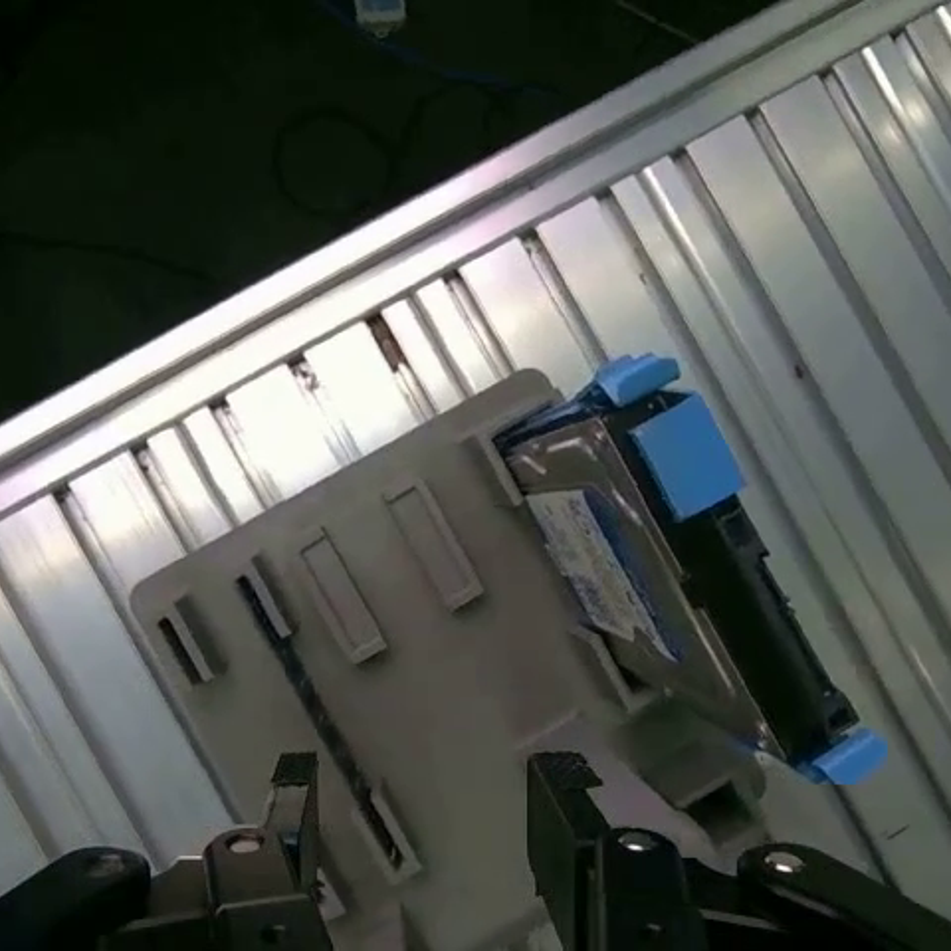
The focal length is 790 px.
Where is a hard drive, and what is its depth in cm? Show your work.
Position in the image: (625, 470)
Edges: (581, 392), (770, 754)
Apparent size = √((770 − 581)² + (754 − 392)²) = 408 px
Physical size ≈ 10.8 cm
Depth = focal length × physical size ÷ apparent size = 790 × 10.8 ÷ 408 = 20.9 cm
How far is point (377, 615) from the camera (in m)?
0.342
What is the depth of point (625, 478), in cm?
20.1
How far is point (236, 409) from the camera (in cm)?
35.2
